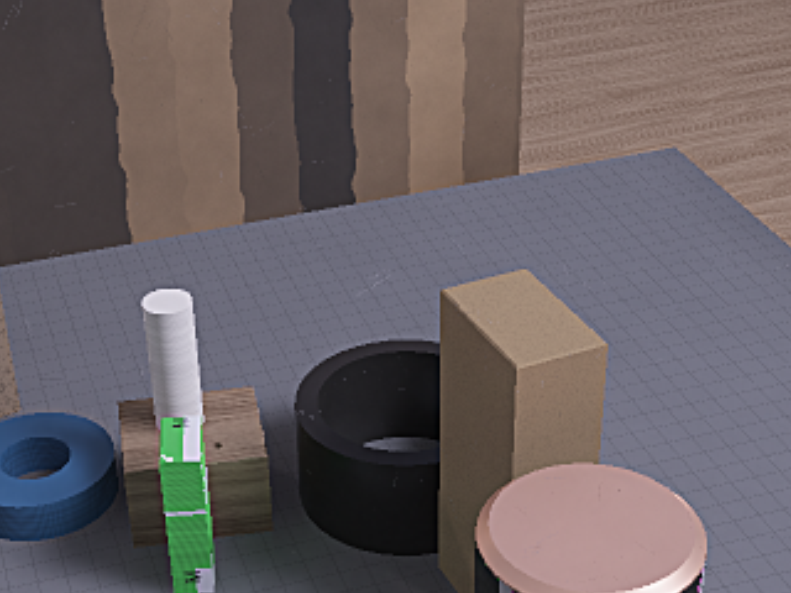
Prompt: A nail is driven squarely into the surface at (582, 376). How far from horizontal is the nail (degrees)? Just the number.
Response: 0

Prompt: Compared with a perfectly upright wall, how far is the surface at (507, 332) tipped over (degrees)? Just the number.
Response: 89

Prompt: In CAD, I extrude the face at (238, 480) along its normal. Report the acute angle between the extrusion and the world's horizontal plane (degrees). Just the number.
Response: 0

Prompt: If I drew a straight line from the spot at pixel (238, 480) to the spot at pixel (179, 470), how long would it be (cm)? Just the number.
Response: 5.6

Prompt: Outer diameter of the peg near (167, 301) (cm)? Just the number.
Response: 2.1

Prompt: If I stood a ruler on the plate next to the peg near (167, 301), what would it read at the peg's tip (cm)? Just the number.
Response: 6.1

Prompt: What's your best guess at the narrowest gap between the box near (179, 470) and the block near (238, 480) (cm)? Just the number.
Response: 0.5

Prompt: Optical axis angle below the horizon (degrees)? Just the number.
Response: 31

